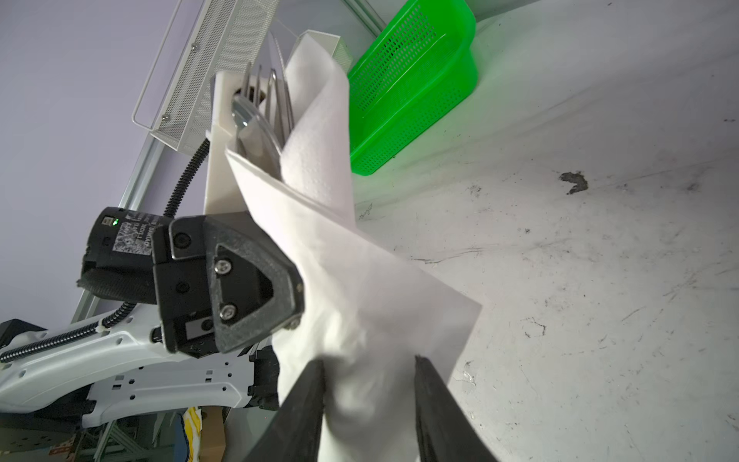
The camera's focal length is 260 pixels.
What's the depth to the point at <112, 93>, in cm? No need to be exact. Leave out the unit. 47
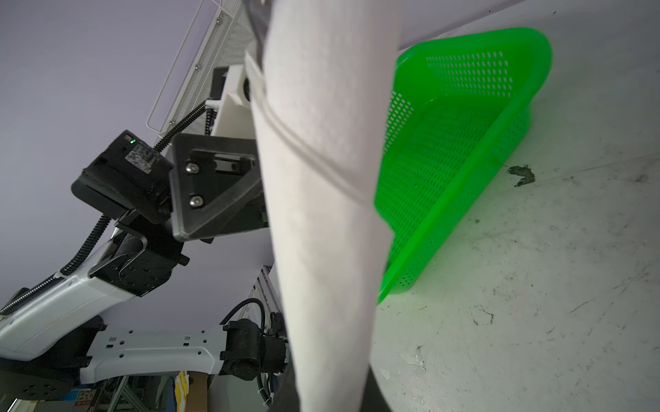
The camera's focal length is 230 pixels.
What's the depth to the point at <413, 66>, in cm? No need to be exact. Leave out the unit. 41
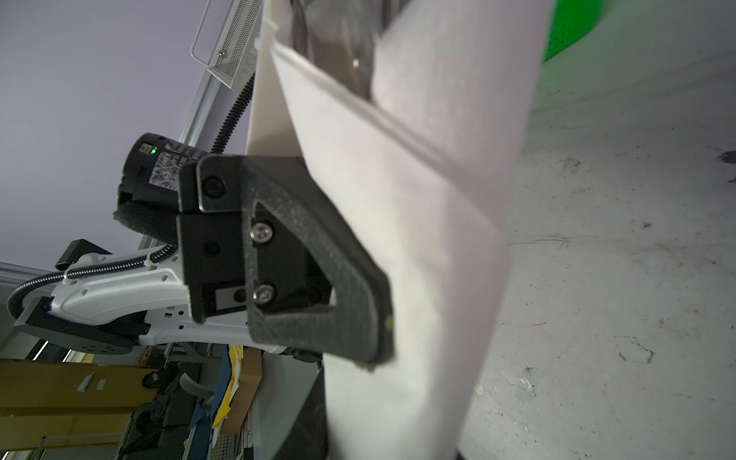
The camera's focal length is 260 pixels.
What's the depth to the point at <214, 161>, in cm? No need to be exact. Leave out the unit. 9
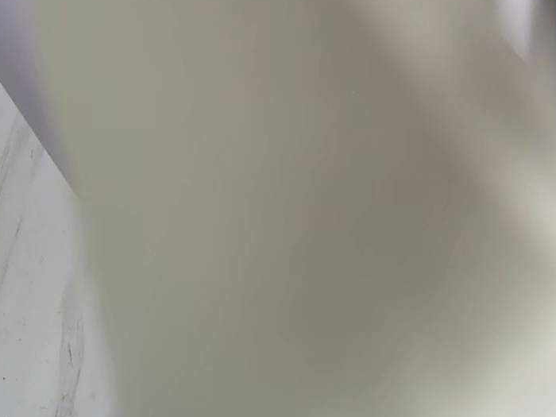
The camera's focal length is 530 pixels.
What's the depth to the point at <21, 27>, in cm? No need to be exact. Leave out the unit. 67
